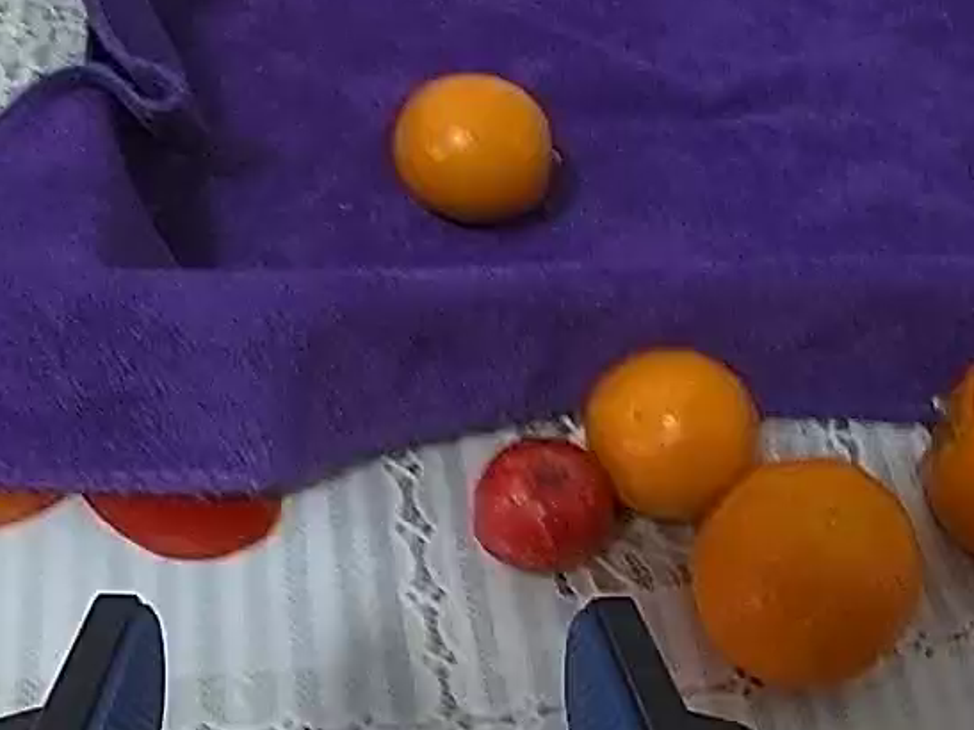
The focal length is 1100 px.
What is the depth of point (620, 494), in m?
0.190
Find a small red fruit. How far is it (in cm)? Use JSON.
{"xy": [543, 506], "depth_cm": 18.3}
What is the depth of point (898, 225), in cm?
26.2
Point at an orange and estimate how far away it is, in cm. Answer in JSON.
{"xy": [802, 570], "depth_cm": 16.6}
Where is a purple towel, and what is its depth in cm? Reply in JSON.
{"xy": [187, 280], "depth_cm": 18.0}
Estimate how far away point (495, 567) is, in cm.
19.3
